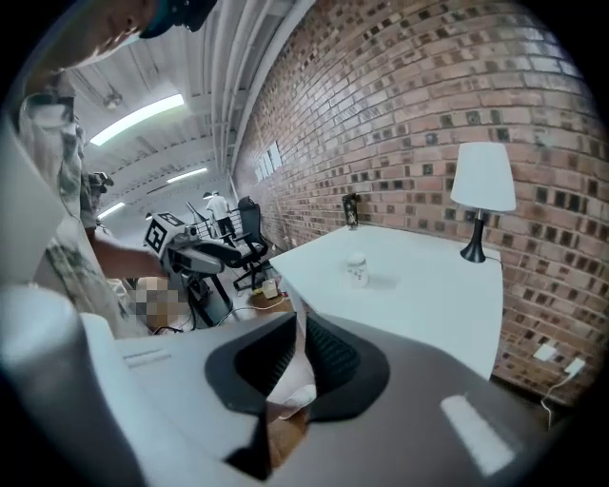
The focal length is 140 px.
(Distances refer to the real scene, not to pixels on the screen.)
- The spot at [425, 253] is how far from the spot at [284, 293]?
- 53.2 inches.
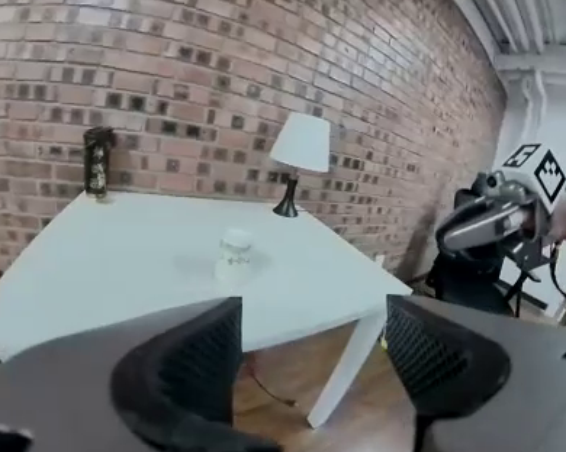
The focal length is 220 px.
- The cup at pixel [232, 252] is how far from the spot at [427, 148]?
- 57.4 inches.
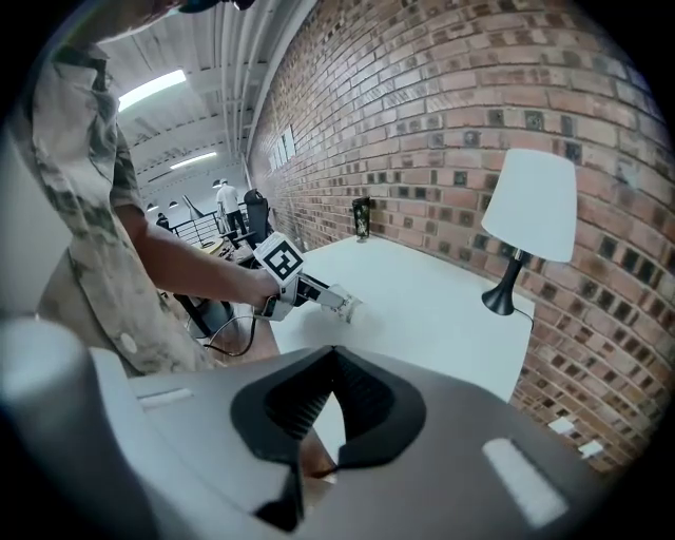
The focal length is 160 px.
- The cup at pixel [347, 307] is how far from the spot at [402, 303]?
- 6.0 inches.
